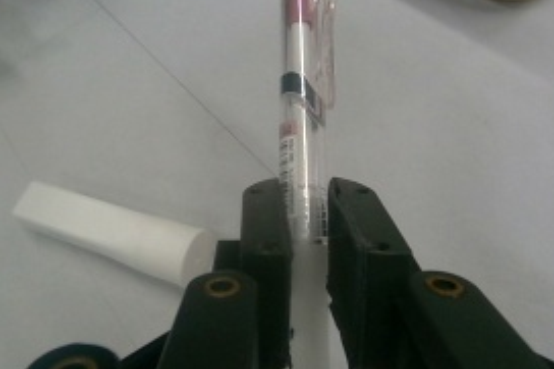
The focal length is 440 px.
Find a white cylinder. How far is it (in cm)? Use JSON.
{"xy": [165, 247], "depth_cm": 17.0}
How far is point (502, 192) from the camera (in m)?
0.18
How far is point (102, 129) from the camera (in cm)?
23.5
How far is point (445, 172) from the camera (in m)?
0.19
